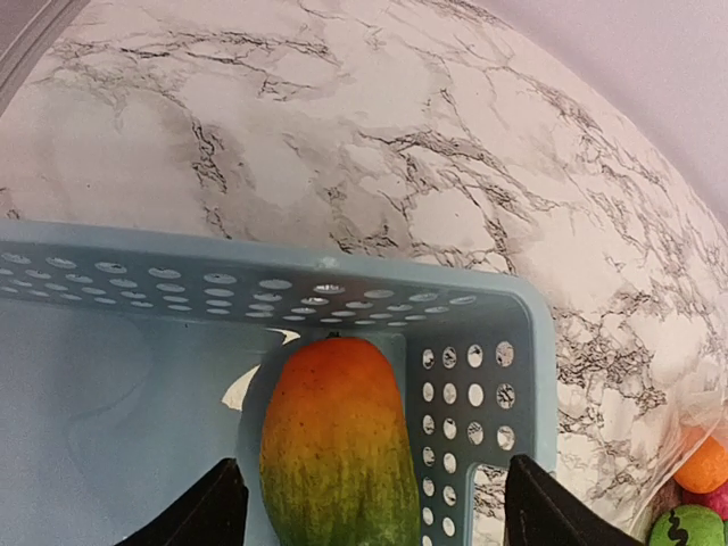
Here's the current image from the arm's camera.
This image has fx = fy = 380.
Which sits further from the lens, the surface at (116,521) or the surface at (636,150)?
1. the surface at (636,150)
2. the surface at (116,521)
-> 1.
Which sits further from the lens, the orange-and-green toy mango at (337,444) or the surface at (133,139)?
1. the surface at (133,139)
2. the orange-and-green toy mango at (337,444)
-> 1.
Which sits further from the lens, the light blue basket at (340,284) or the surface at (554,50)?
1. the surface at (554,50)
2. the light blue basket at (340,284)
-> 1.
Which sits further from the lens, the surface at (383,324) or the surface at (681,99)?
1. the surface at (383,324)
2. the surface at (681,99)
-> 2.
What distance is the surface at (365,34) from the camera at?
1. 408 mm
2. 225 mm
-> 2.
